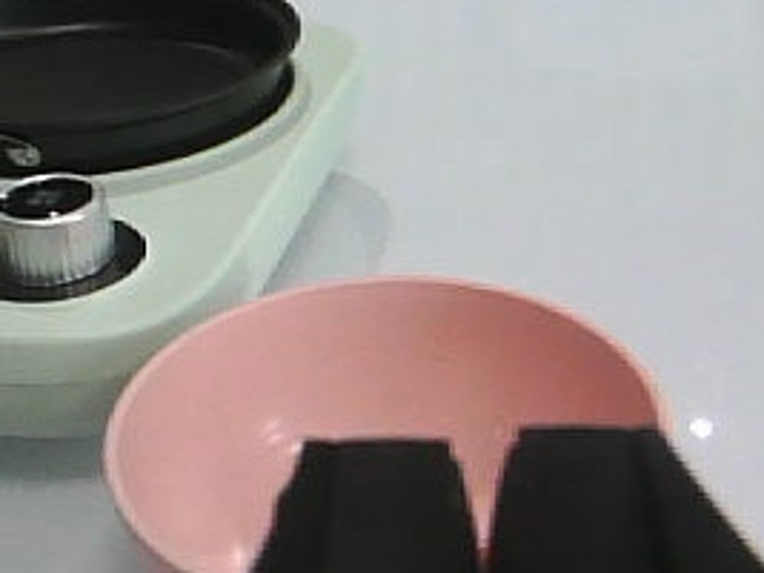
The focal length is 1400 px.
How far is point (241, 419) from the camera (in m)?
0.373
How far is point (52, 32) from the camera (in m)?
0.571
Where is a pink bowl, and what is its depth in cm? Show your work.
Pixel: (379, 356)
Edges: (122, 506), (601, 333)
Apparent size = √((601 - 122)² + (506 - 333)²) = 509 px
Actual size ≈ 12.9 cm
Distance = focal length · actual size / apparent size = 1400 · 12.9 / 509 = 35.5 cm
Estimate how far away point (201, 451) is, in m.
0.362
